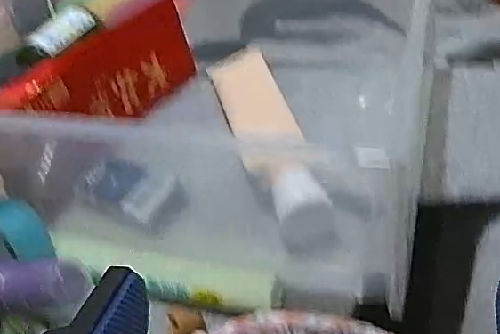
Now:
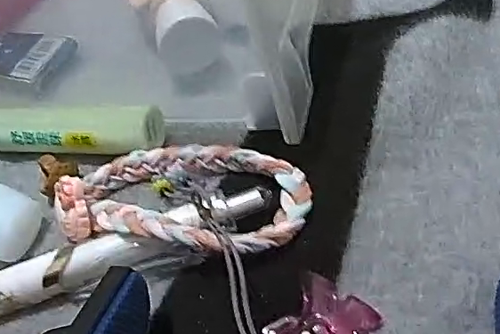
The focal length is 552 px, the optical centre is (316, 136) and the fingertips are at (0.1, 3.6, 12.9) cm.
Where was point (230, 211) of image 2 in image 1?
out of view
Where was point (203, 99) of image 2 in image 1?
[313, 264]
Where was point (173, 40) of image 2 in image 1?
[294, 218]
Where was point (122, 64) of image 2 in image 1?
[234, 218]
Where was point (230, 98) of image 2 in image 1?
[340, 269]
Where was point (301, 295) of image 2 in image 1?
out of view
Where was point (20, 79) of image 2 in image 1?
[132, 215]
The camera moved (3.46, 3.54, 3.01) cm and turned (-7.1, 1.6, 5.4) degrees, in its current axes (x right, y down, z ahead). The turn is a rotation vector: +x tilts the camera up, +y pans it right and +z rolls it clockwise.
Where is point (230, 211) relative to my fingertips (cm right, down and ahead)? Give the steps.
In image 1: out of view, so can't triangulate
Depth: about 13.7 cm
Right of the camera = (x - centre x) * depth / focal length = (230 - 316) * 13.7 / 552 = -2.1 cm
Down from the camera = (y - centre y) * depth / focal length = (211 - 136) * 13.7 / 552 = 1.9 cm
From the fingertips = (right, down, depth) - fingertips = (-2.1, 1.9, 13.7) - (0.1, 3.6, 12.9) = (-2.2, -1.7, 0.8) cm
Is that point where the fingertips would close? maybe
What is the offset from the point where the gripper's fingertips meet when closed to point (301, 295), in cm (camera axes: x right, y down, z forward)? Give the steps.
In image 1: out of view, so can't triangulate
Depth: about 12.7 cm
Right of the camera: about -0.4 cm
Down from the camera: about 3.8 cm
From the fingertips = (right, down, depth) - fingertips = (-0.4, 3.8, 12.7) - (0.1, 3.6, 12.9) = (-0.5, 0.2, -0.2) cm
Is that point where the fingertips would close? yes
